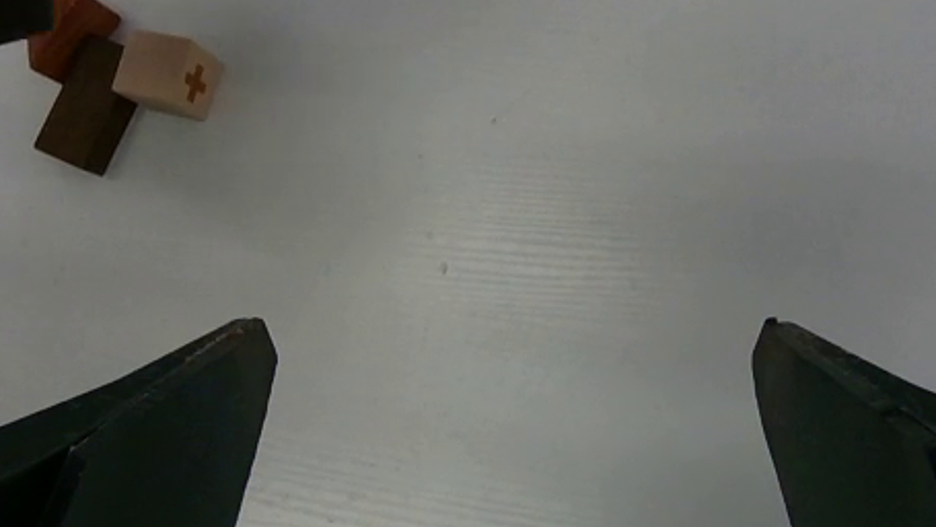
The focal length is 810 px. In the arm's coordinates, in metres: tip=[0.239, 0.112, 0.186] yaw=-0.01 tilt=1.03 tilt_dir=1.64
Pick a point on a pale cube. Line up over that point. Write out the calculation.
Pale cube: at (171, 77)
Going straight down, the gripper lands at: (573, 353)
Offset right in the picture: about -0.168 m
Offset up in the picture: about 0.117 m
Picture right, in the arm's axes = (cos(yaw), sin(yaw)) = (cos(-0.01), sin(-0.01)) = (1.000, -0.010)
Picture up, in the arm's axes = (-sin(yaw), cos(yaw)) = (0.010, 1.000)
Move = offset right * picture right + offset up * picture up = -0.168 * (1.000, -0.010) + 0.117 * (0.010, 1.000) = (-0.167, 0.119) m
New position = tip + move = (0.239, 0.112) + (-0.167, 0.119) = (0.072, 0.231) m
Length of the move = sqrt((-0.167)^2 + 0.119^2) = 0.205 m
Lined up before the move (within 0.02 m)? 0.205 >= 0.02, so no
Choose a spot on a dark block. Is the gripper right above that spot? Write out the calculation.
Dark block: at (83, 126)
Going straight down, the gripper lands at: (573, 353)
Offset right in the picture: about -0.218 m
Offset up in the picture: about 0.102 m
Picture right, in the arm's axes = (cos(yaw), sin(yaw)) = (cos(-0.01), sin(-0.01)) = (1.000, -0.010)
Picture up, in the arm's axes = (-sin(yaw), cos(yaw)) = (0.010, 1.000)
Move = offset right * picture right + offset up * picture up = -0.218 * (1.000, -0.010) + 0.102 * (0.010, 1.000) = (-0.217, 0.104) m
New position = tip + move = (0.239, 0.112) + (-0.217, 0.104) = (0.022, 0.216) m
Length of the move = sqrt((-0.217)^2 + 0.104^2) = 0.241 m
Lined up (within 0.02 m)? 0.241 >= 0.02, so no
